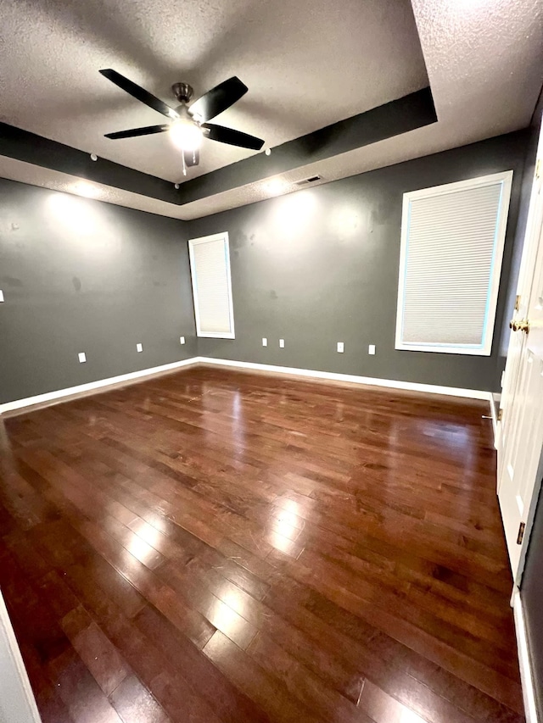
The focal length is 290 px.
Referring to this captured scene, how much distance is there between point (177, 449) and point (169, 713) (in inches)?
63.4

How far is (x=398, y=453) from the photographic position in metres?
2.17

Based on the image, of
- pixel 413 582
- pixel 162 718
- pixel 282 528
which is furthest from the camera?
pixel 282 528

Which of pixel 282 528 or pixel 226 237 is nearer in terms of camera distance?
pixel 282 528

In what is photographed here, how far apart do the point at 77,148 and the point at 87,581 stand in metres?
3.90

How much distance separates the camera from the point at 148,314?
4.68 metres

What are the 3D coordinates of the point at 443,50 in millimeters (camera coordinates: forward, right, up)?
(1623, 960, 1740)

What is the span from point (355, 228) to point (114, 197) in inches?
124

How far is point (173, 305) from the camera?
5055mm

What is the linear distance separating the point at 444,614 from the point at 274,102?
3.51m

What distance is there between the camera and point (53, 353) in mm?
3656

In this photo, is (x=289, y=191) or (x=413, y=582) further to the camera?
(x=289, y=191)

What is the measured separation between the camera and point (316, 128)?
2.87 m

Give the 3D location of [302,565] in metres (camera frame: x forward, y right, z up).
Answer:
(1.29, 0.14, -0.91)

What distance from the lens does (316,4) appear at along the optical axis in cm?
163

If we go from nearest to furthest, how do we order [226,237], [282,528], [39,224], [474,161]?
[282,528] → [474,161] → [39,224] → [226,237]

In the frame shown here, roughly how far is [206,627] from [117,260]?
4.44 metres

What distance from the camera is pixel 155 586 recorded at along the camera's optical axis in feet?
4.03

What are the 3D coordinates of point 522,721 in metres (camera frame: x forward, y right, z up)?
(0.79, 0.68, -0.98)

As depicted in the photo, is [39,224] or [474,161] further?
[39,224]

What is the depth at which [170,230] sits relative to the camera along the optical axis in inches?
191

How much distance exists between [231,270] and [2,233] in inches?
109

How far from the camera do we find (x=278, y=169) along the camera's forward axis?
3225 millimetres
